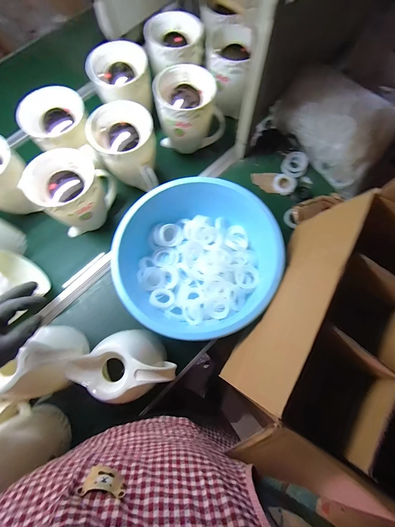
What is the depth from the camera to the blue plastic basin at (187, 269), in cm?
59.9
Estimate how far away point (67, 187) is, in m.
0.560
